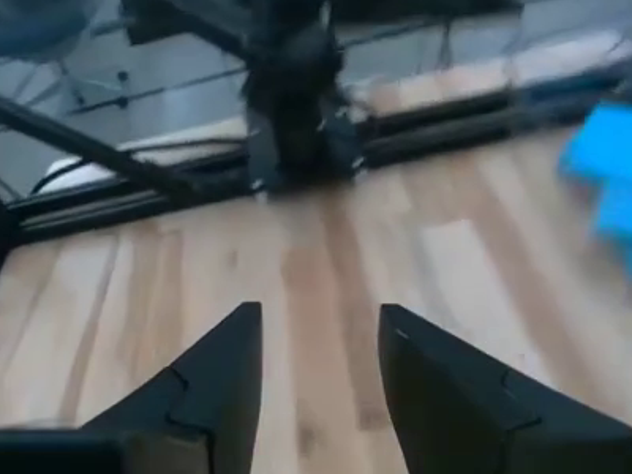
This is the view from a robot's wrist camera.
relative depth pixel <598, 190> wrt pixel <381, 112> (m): -0.136
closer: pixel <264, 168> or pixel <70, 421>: pixel <70, 421>
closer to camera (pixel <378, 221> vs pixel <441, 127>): pixel <378, 221>
